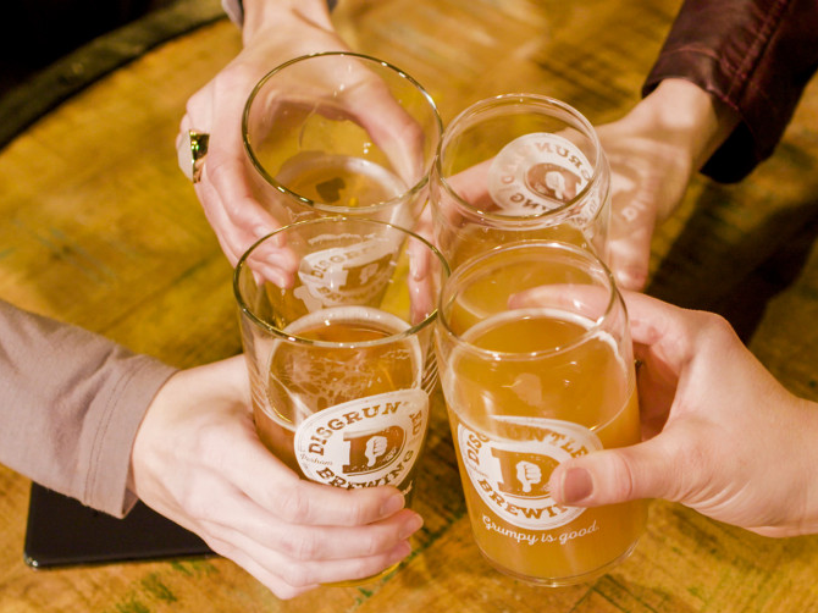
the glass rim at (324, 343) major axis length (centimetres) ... 7.5
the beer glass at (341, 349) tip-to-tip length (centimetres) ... 13.4
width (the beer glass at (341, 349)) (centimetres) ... 6.8
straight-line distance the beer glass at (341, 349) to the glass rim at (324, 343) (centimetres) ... 0.8
